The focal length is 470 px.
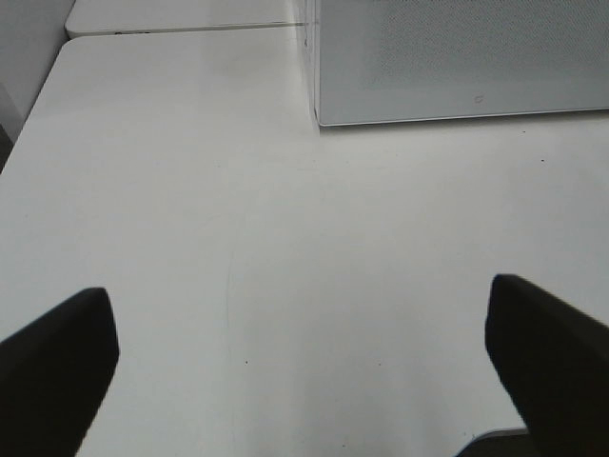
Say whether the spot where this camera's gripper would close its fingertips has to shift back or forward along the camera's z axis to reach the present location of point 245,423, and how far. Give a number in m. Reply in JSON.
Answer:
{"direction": "forward", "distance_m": 0.218}

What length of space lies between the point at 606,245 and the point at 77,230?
1.619 feet

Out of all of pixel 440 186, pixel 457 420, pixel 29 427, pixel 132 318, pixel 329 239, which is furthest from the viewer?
pixel 440 186

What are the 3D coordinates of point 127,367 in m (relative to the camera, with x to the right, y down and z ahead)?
(-0.136, 0.124, 0.367)

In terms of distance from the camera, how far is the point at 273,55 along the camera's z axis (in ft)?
2.143

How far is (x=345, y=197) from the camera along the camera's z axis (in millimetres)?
477

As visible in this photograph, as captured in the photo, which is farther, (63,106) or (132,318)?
(63,106)

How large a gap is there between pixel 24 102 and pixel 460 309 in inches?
21.54

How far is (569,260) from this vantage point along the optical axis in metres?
0.419

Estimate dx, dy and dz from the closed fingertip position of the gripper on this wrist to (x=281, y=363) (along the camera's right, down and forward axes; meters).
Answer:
(-0.017, 0.089, 0.246)

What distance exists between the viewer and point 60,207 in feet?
1.573

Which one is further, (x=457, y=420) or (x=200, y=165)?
(x=200, y=165)

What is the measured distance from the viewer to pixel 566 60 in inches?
18.86

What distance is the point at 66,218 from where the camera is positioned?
1.542 ft

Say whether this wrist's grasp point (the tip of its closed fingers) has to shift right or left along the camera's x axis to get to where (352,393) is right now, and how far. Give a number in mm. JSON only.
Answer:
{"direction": "right", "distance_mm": 37}

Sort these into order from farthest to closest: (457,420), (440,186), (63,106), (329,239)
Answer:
(63,106) > (440,186) > (329,239) > (457,420)

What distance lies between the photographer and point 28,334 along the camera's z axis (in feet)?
0.307

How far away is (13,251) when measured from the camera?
0.444m

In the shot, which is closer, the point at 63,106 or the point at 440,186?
the point at 440,186

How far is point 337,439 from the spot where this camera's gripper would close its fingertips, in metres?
0.248

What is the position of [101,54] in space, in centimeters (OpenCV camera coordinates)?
(-28.3, -21.5, 66.7)

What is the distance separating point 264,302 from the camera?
402mm

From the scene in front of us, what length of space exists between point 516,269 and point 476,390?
0.119 metres

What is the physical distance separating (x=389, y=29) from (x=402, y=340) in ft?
0.916

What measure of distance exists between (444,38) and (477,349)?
0.284 metres

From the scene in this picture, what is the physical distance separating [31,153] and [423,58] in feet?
1.439

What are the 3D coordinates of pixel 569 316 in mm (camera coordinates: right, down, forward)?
(54, 22, 95)
